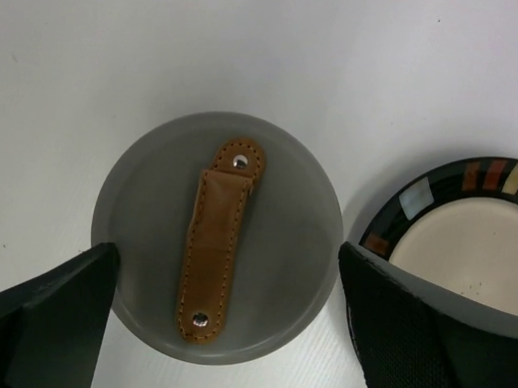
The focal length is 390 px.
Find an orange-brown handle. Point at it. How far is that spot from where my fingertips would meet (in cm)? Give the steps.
Where the fingertips would meet: at (225, 252), depth ≈ 14.9 cm
Orange-brown handle: at (216, 251), depth ≈ 15.5 cm
Ahead = object depth - fingertip depth = 15.5 - 14.9 = 0.6 cm
Right of the fingertips ≈ -0.4 cm
Down from the fingertips ≈ 0.1 cm
Distance = sqrt(ahead^2 + right^2 + down^2) = sqrt(0.6^2 + (-0.4)^2 + 0.1^2) = 0.7 cm
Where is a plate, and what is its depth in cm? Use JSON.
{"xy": [497, 174], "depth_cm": 30.0}
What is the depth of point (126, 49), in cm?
31.4
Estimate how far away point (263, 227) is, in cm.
16.3
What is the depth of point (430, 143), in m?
0.32
